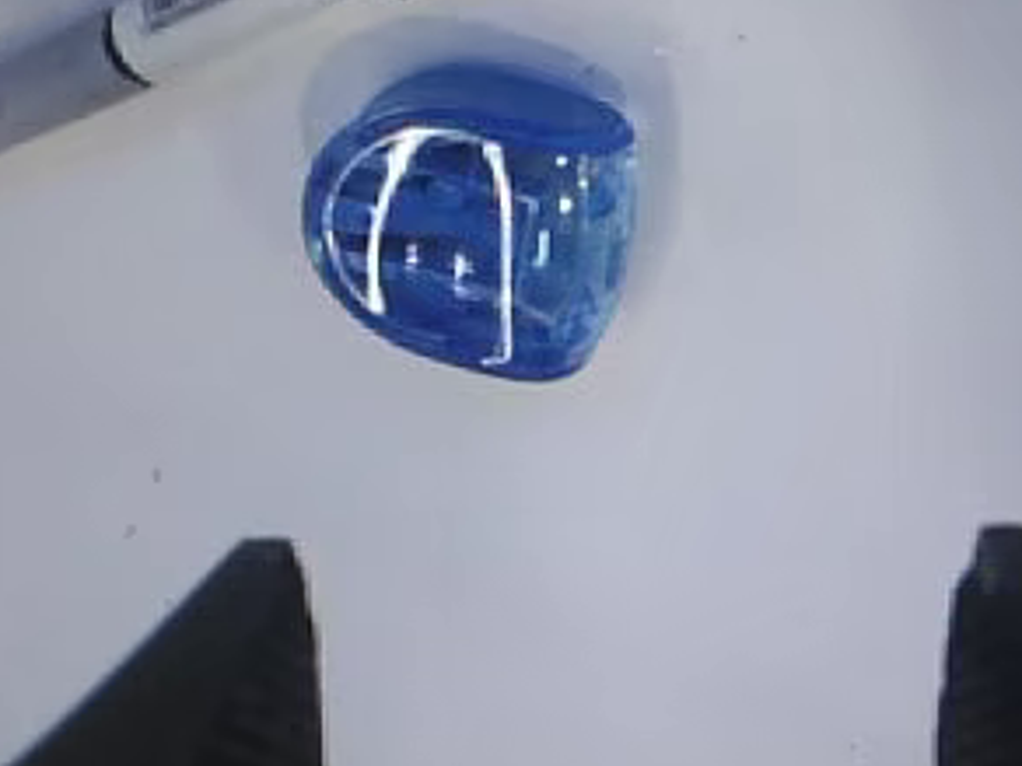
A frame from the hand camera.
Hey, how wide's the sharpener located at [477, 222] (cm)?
4.2
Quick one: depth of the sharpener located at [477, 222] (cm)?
21.1
